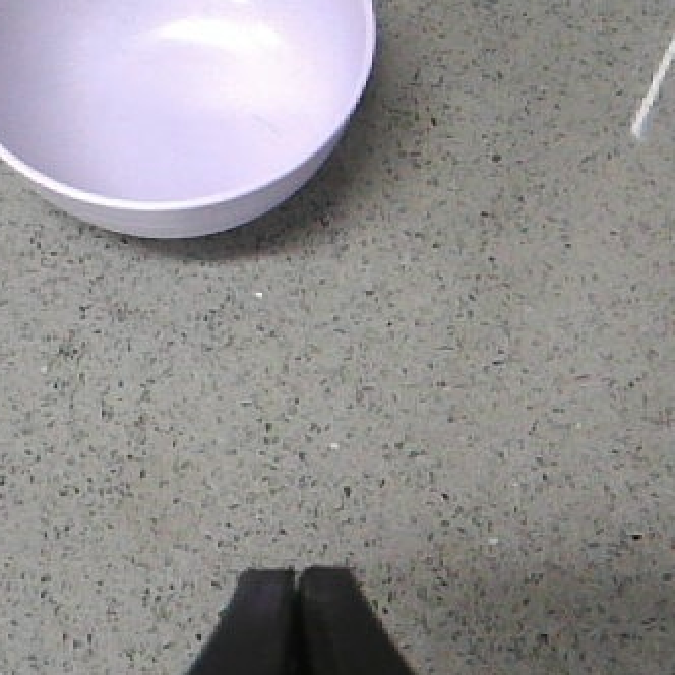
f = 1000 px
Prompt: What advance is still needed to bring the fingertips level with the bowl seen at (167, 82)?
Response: 27.8 centimetres

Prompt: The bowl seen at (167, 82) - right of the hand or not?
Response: No

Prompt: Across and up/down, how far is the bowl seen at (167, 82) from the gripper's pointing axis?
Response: 4.5 centimetres left, 4.4 centimetres up

